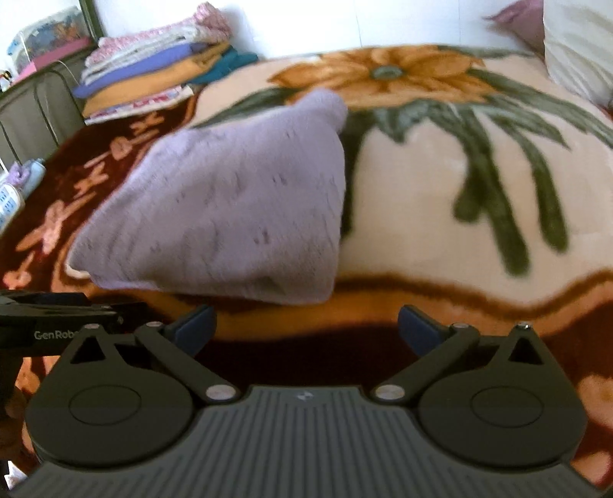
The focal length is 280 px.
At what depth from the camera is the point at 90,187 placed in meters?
0.403

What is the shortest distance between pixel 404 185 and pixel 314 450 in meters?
0.228

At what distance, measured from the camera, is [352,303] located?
0.185 meters

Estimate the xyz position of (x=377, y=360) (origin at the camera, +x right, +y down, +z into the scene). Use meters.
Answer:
(0.044, 0.073, 0.162)

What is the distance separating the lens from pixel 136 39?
0.547m

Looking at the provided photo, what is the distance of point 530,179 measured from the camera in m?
0.206

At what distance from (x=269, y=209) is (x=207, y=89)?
0.623 meters

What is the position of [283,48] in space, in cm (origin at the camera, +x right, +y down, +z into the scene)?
(-7.3, -61.0, 75.4)

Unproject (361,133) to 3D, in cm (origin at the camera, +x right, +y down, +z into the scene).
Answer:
(6.1, -12.1, 30.0)

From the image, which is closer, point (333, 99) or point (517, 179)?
point (517, 179)

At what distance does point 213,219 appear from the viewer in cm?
17.1

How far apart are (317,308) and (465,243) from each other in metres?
0.120

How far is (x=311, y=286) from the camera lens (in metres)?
0.160

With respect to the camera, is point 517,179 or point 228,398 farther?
point 517,179

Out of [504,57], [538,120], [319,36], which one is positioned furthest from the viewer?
[319,36]

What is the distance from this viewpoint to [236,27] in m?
0.696

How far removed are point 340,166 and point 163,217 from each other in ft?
0.452

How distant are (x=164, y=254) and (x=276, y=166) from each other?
9.6 centimetres

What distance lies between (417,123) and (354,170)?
121 millimetres

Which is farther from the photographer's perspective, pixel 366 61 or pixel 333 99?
pixel 366 61

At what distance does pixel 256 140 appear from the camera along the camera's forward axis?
215 mm

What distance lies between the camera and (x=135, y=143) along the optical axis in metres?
0.507

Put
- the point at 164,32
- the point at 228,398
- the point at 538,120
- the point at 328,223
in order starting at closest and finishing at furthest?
the point at 228,398, the point at 328,223, the point at 538,120, the point at 164,32
